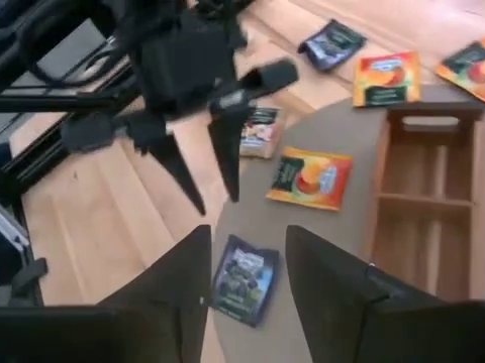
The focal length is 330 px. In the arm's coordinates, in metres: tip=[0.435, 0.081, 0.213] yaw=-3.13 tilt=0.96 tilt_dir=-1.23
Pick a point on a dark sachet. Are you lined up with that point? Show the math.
Dark sachet: at (331, 45)
Where the gripper would land if lowered vertically: (340, 322)
Gap right in the picture ~ 0.050 m (measured parallel to the ground, though from here the point appears left of the landing spot)
Gap up in the picture ~ 0.330 m
Picture right, in the arm's axes = (cos(yaw), sin(yaw)) = (cos(-3.13), sin(-3.13)) = (-1.000, -0.012)
Picture up, in the arm's axes = (-sin(yaw), cos(yaw)) = (0.012, -1.000)
Move = gap right * picture right + gap up * picture up = 0.050 * (-1.000, -0.012) + 0.330 * (0.012, -1.000) = (-0.046, -0.331) m
Target = tip + move = (0.435, 0.081) + (-0.046, -0.331) = (0.389, -0.250) m
Distance to move = sqrt((-0.046)**2 + (-0.331)**2) = 0.334 m
Lined up (within 0.02 m)? 0.334 >= 0.02, so no
